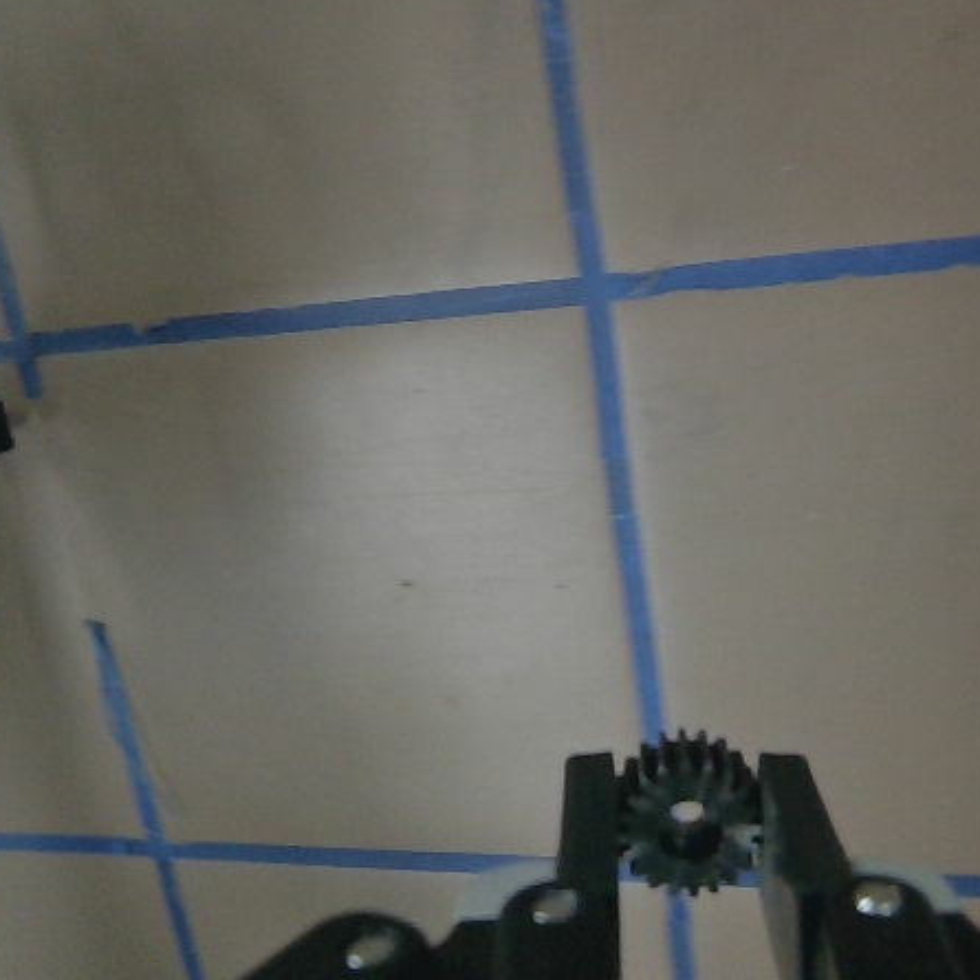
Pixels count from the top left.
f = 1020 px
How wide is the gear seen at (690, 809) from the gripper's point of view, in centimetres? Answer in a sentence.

To grasp the gear seen at (690, 809), the gripper must open about 1.9 cm.

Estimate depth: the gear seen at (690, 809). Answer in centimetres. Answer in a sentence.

The gear seen at (690, 809) is at a depth of 14.1 cm.

